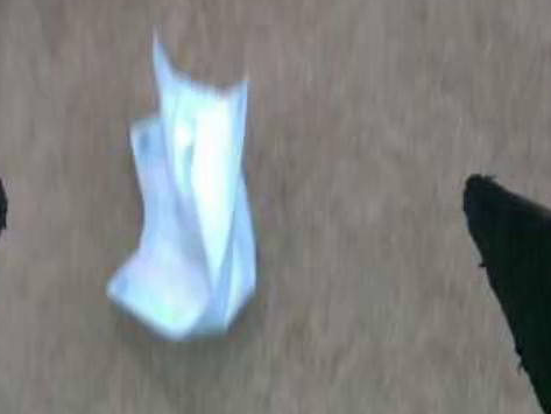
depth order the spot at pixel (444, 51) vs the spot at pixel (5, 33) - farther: The spot at pixel (5, 33).
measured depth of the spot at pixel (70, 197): 344 millimetres.
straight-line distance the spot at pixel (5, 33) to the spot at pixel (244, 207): 221 millimetres.
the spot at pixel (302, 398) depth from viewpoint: 291 millimetres.
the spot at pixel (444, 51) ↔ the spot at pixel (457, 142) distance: 38 millimetres.
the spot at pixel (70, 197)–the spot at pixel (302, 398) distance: 170 millimetres.
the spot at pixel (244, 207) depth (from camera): 289 millimetres.
